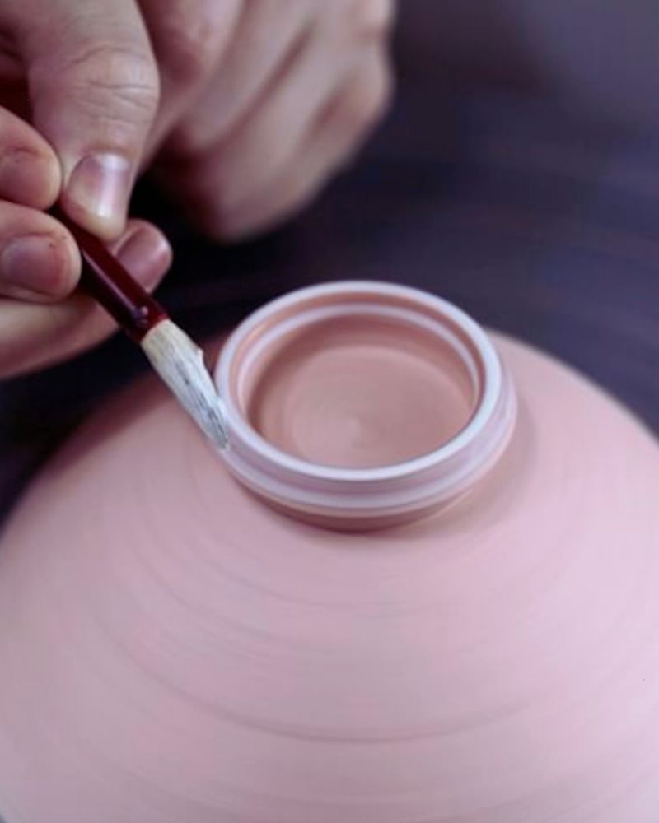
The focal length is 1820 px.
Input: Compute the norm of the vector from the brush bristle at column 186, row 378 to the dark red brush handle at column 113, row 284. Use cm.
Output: 2.5
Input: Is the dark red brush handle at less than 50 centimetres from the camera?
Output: yes
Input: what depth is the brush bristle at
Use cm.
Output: 33.2
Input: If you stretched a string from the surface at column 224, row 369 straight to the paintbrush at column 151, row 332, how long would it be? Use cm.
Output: 1.6
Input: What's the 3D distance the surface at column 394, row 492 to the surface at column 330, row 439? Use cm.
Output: 2.7
